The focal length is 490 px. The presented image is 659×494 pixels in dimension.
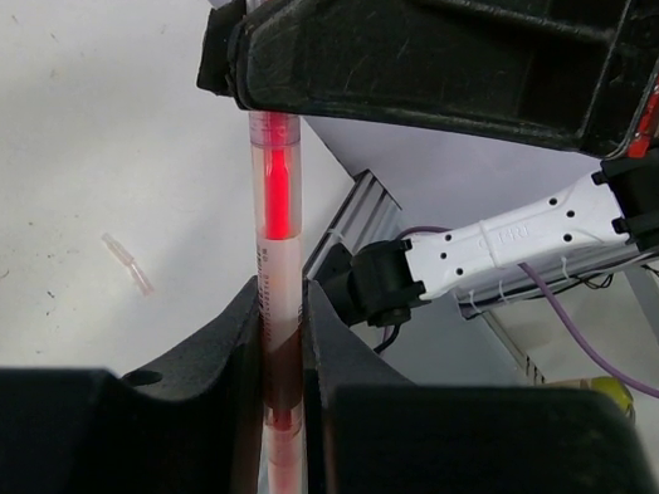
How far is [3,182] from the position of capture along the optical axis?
39.6 cm

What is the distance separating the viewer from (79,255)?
1.387 ft

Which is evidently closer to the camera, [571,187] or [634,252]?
[571,187]

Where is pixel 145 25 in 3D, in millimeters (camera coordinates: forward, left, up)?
(575, 224, 269)

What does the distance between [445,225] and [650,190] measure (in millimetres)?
429

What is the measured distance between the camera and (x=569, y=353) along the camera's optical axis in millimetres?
1014

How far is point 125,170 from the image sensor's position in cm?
48.6

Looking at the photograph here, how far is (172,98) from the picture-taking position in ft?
1.86

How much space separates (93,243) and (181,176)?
0.444 ft

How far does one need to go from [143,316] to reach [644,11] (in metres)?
0.43

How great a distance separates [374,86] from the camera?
0.295 feet

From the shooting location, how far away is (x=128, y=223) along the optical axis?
0.47 m

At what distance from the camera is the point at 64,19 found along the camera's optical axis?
49.5 cm

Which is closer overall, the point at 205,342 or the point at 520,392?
the point at 520,392

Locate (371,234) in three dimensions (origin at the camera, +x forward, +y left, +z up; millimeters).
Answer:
(764, -64, 20)

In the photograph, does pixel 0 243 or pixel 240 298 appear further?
pixel 0 243

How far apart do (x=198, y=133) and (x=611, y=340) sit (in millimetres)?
837
